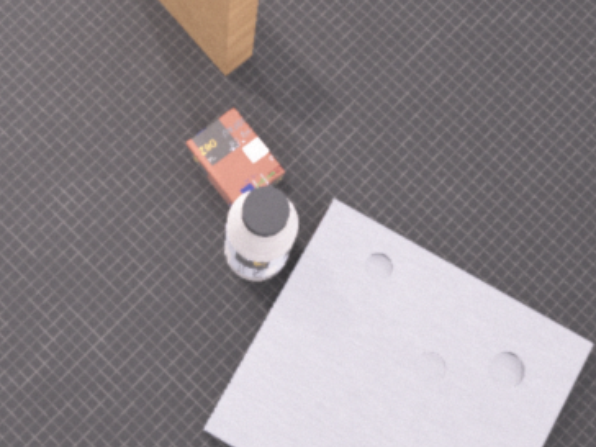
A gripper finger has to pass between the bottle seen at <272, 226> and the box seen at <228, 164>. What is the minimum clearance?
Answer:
7 millimeters
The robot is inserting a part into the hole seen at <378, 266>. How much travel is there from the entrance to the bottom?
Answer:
8 millimeters
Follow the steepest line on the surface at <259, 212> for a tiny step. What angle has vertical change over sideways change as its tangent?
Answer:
0 deg
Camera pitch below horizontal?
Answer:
78 deg
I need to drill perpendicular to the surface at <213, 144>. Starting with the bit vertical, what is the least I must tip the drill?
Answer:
0 deg
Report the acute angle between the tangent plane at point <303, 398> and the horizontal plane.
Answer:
0 deg
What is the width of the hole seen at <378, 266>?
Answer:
20 millimeters
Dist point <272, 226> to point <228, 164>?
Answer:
142 millimeters
